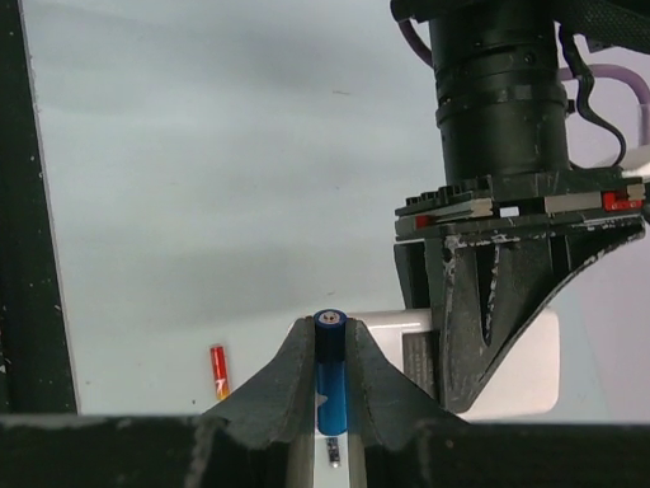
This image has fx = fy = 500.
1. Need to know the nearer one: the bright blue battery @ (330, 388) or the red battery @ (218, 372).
The bright blue battery.
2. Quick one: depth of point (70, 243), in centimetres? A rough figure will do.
37cm.
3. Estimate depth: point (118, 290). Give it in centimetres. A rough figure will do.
38cm.
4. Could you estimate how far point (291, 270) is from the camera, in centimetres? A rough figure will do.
47cm.
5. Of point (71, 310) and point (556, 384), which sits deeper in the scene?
Point (71, 310).
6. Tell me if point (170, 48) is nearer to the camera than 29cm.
No.
